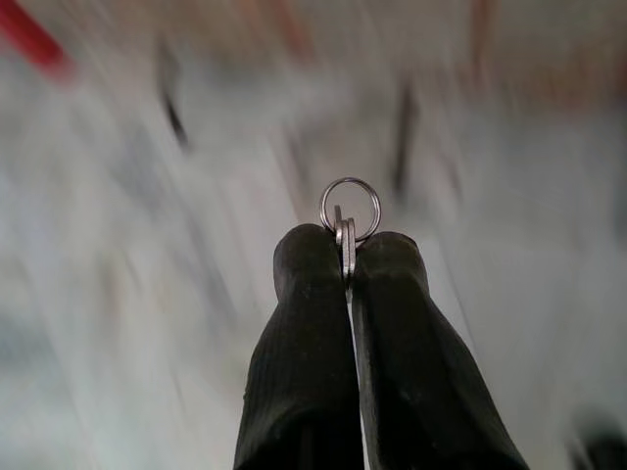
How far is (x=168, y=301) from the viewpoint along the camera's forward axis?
0.773m

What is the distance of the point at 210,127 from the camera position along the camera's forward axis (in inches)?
33.63

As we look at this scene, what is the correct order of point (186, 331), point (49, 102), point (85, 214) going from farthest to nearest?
point (49, 102) > point (85, 214) > point (186, 331)

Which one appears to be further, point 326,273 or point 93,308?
point 93,308

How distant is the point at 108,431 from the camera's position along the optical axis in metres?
0.741

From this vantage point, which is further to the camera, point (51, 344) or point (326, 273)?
point (51, 344)

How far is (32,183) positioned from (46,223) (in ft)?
0.378

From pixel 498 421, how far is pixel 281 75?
0.888m

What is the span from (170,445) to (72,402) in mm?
237

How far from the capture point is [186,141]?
855mm

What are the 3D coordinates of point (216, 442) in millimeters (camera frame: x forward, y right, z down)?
(680, -174, 355)

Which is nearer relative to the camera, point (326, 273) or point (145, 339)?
point (326, 273)

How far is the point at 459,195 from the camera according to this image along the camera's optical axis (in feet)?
2.431

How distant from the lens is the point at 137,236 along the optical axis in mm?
818

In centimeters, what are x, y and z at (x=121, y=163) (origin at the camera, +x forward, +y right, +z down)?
(87.1, -43.1, -16.1)

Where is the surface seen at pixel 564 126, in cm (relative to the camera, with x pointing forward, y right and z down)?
(79.3, 49.9, -22.0)

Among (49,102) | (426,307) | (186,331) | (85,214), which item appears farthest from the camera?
(49,102)

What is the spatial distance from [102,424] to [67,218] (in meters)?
0.434

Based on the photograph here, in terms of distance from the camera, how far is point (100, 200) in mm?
856

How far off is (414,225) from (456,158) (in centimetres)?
16.8

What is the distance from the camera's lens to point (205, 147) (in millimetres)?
843

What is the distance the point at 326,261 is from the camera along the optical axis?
0.085 metres

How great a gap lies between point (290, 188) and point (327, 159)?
3.71 inches
